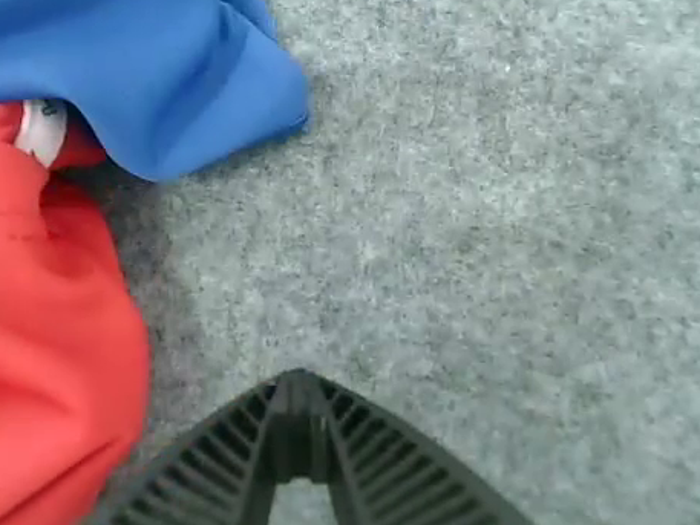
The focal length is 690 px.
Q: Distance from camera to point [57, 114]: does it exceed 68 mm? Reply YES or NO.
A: YES
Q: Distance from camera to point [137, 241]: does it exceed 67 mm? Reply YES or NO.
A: YES
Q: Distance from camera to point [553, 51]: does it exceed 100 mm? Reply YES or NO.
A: YES
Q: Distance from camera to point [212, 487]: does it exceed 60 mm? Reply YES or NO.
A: YES
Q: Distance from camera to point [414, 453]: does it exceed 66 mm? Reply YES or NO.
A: YES
